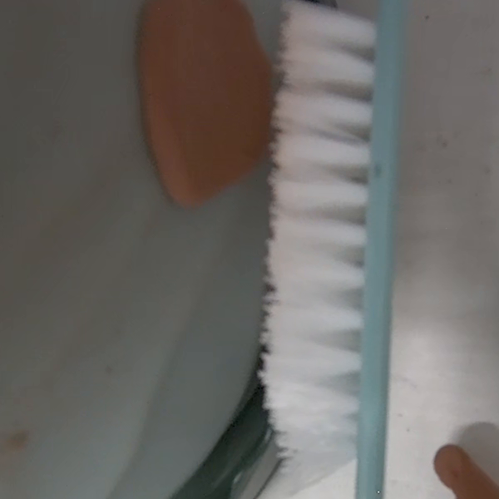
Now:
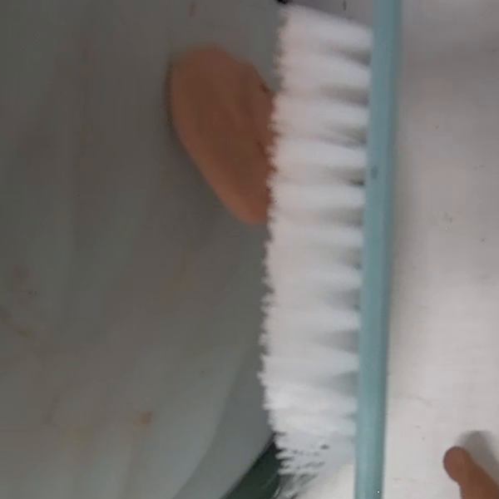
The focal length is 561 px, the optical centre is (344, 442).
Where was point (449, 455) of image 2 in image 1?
[442, 454]
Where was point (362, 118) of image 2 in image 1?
moved
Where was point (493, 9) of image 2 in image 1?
out of view
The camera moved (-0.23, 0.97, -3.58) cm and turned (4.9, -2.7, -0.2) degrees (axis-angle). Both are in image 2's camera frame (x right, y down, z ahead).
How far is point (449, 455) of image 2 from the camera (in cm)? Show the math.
Same point in image 1: (442, 454)
Lens distortion: small
With the camera's turn undone = (442, 454) rotated by (-4.9, 2.7, 0.2) degrees = (470, 503)
Disparity in y = 503 - 455 = 48 px
Pixels from centre = 503 - 442 = 61 px
Depth = (focal length * move down - pixels from centre * move ahead) / disparity = (561 * 0.97 - 61 * (-3.58)) / 48 = (544.17 - (-218.38)) / 48 = 762.55 / 48 = 15.9 cm
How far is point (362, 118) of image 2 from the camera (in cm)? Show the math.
Same point in image 1: it moved, so can't triangulate
Depth by eye ≈ 8.7 cm
